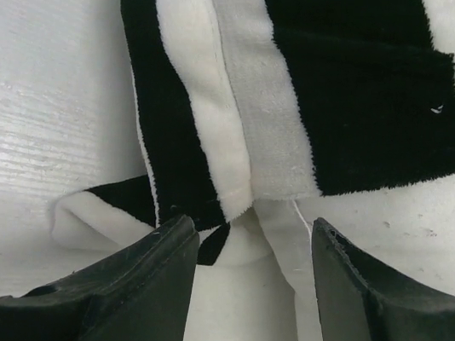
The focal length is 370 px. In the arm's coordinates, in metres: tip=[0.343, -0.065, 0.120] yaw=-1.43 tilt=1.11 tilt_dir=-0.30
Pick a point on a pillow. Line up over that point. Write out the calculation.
Pillow: at (382, 117)
Spot straight below the gripper: (150, 214)
Gap right in the picture ≈ 0.057 m
Gap up in the picture ≈ 0.047 m
Picture right, in the arm's axes = (cos(yaw), sin(yaw)) = (cos(-1.43), sin(-1.43)) = (0.140, -0.990)
Picture up, in the arm's axes = (-sin(yaw), cos(yaw)) = (0.990, 0.140)
Move = gap right × picture right + gap up × picture up = 0.057 × (0.140, -0.990) + 0.047 × (0.990, 0.140) = (0.055, -0.050) m
Target = tip + move = (0.343, -0.065) + (0.055, -0.050) = (0.398, -0.115) m
Length of the move = √(0.055² + (-0.050)²) = 0.074 m
Lined up before moving (within 0.02 m)? 0.074 ≥ 0.02, so no
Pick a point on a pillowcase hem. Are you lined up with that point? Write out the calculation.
Pillowcase hem: at (365, 82)
Spot straight below the gripper: (150, 214)
Gap right in the picture ≈ 0.049 m
Gap up in the picture ≈ 0.063 m
Picture right, in the arm's axes = (cos(yaw), sin(yaw)) = (cos(-1.43), sin(-1.43)) = (0.140, -0.990)
Picture up, in the arm's axes = (-sin(yaw), cos(yaw)) = (0.990, 0.140)
Move = gap right × picture right + gap up × picture up = 0.049 × (0.140, -0.990) + 0.063 × (0.990, 0.140) = (0.069, -0.040) m
Target = tip + move = (0.343, -0.065) + (0.069, -0.040) = (0.412, -0.105) m
Length of the move = √(0.069² + (-0.040)²) = 0.080 m
Lined up (within 0.02 m)? 0.080 ≥ 0.02, so no
